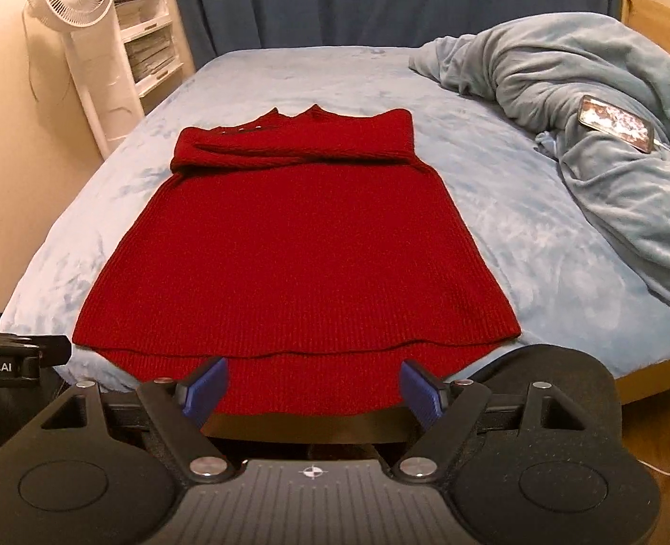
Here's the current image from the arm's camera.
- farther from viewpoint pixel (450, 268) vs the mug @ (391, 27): Not in the image
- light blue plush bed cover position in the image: (507, 226)
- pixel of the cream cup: Cream cup not visible
